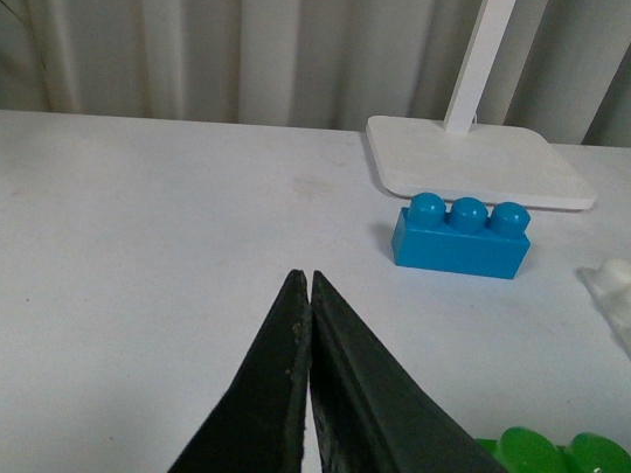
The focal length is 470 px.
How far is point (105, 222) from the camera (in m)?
0.429
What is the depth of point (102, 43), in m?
0.637
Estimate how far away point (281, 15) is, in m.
0.589
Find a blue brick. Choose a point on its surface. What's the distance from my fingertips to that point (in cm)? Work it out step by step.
Where the fingertips would meet: pixel (303, 284), depth ≈ 10.2 cm
Blue brick: pixel (463, 240), depth ≈ 36.7 cm
Forward = object depth − fingertip depth = 36.7 − 10.2 = 26.5 cm
Right of the fingertips ≈ 15.3 cm
Down from the fingertips ≈ 1.4 cm
Distance = √(forward² + right² + down²) = √(26.5² + 15.3² + 1.4²) = 30.6 cm
